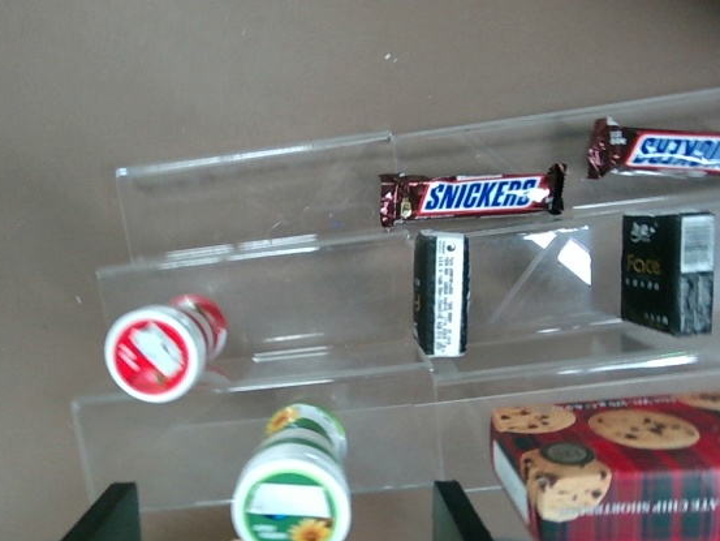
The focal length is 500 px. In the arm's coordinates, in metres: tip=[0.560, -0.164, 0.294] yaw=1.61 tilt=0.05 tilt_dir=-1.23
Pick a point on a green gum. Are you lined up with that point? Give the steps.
Green gum: at (290, 501)
Going straight down, the gripper lands at: (327, 324)
Offset right in the picture ≈ -0.008 m
Offset up in the picture ≈ -0.043 m
Picture right, in the arm's axes = (cos(yaw), sin(yaw)) = (cos(1.61), sin(1.61)) = (-0.039, 0.999)
Picture up, in the arm's axes = (-sin(yaw), cos(yaw)) = (-0.999, -0.039)
Move = offset right × picture right + offset up × picture up = -0.008 × (-0.039, 0.999) + (-0.043) × (-0.999, -0.039) = (0.043, -0.006) m
New position = tip + move = (0.560, -0.164) + (0.043, -0.006) = (0.603, -0.170) m
Distance to move = √(0.043² + (-0.006)²) = 0.043 m
Lined up (within 0.02 m)? 0.043 ≥ 0.02, so no
